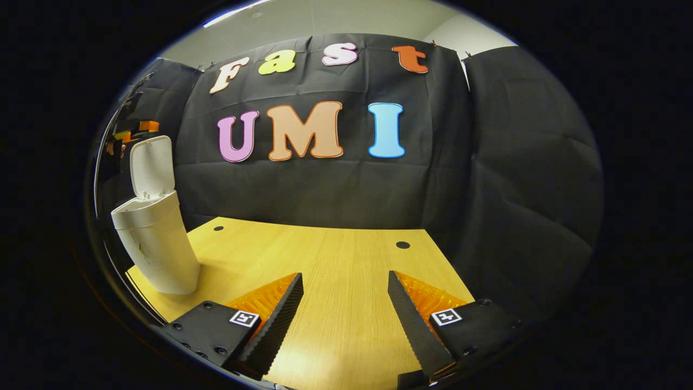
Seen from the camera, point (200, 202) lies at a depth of 81 cm.
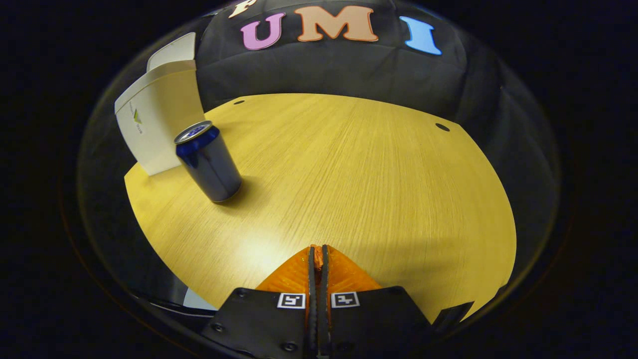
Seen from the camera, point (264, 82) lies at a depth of 62 cm.
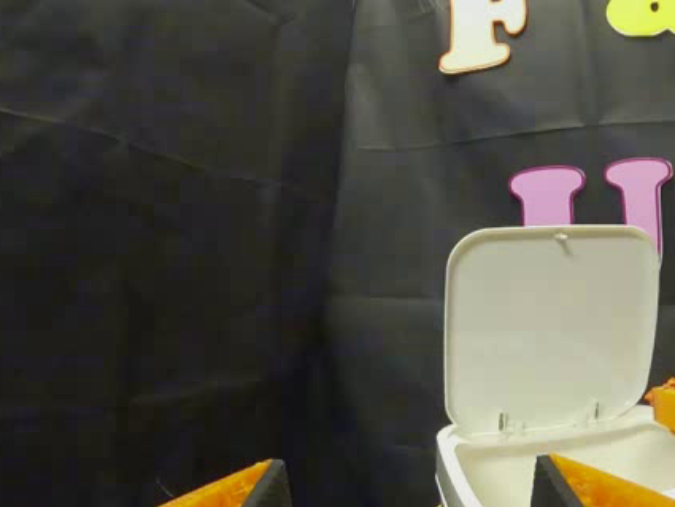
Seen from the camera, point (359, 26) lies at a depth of 119 cm.
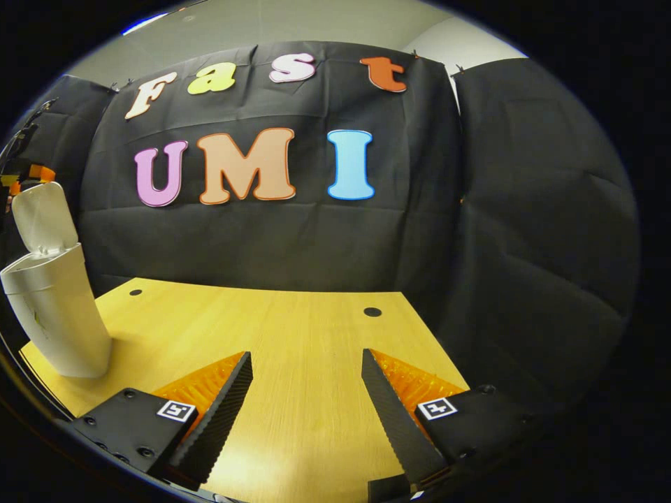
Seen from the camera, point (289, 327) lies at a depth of 51 cm.
